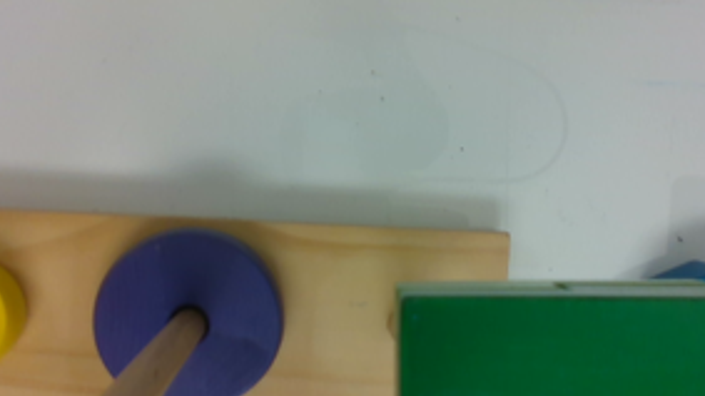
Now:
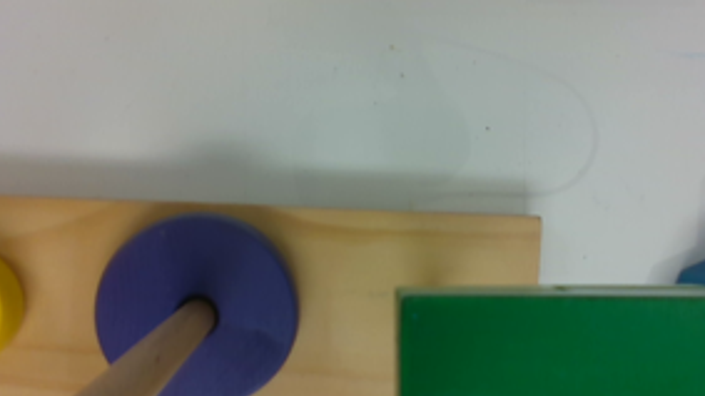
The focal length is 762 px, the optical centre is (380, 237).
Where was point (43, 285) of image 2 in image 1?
[44, 293]
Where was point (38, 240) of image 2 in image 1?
[40, 251]
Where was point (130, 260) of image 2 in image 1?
[127, 272]
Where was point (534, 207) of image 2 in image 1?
[503, 224]
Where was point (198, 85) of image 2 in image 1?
[190, 106]
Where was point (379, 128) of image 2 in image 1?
[361, 147]
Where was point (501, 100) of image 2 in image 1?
[475, 123]
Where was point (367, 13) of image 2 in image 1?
[350, 40]
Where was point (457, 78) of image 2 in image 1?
[433, 101]
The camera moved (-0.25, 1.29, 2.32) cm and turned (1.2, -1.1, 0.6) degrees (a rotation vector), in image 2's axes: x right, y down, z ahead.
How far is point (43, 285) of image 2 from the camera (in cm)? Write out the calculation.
Match in image 1: (44, 293)
Lens distortion: small
Corrected for the turn = (44, 293) rotated by (-1.2, 1.1, -0.6) degrees = (61, 312)
Shift in y = 312 - 285 = 27 px
Pixels from centre = 312 - 237 = 75 px
Depth = (focal length * move down - pixels from centre * move ahead) / shift = (762 * 1.29 - 75 * 2.32) / 27 = (982.98 - 174) / 27 = 808.98 / 27 = 30.0 cm
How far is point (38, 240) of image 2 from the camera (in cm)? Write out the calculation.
Match in image 1: (40, 251)
Lens distortion: small
Corrected for the turn = (40, 251) rotated by (-1.2, 1.1, -0.6) degrees = (57, 270)
Shift in y = 270 - 240 = 30 px
Pixels from centre = 270 - 237 = 33 px
Depth = (focal length * move down - pixels from centre * move ahead) / shift = (762 * 1.29 - 33 * 2.32) / 30 = (982.98 - 76.56) / 30 = 906.42 / 30 = 30.2 cm
